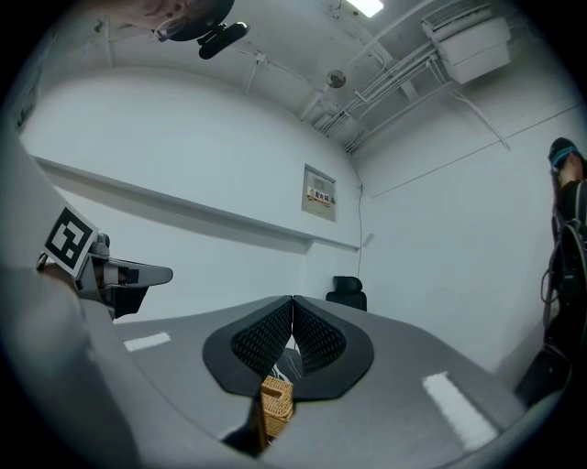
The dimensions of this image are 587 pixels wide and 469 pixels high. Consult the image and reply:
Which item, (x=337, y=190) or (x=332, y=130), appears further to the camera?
(x=332, y=130)

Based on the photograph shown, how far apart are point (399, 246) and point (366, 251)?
0.387 meters

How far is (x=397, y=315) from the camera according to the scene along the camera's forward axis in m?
0.987

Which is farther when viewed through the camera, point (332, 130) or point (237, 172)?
point (332, 130)

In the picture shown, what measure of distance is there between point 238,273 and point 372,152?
217.5 centimetres

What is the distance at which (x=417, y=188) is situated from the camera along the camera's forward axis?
1.087m

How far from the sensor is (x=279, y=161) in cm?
116.0

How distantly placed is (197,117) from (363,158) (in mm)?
2061

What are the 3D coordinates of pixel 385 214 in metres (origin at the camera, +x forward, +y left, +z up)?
(1.372, -1.030, 0.153)

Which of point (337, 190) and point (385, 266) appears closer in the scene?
point (385, 266)

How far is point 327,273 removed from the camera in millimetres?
1211

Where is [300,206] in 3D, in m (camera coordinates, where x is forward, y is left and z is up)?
(1.158, -0.058, 0.187)

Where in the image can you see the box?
[274, 403]

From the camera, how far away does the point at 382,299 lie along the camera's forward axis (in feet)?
3.863

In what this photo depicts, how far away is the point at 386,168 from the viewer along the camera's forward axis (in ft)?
4.694

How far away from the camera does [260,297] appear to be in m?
0.960

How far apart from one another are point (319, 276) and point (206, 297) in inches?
35.25

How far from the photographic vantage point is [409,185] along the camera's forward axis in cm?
116.6
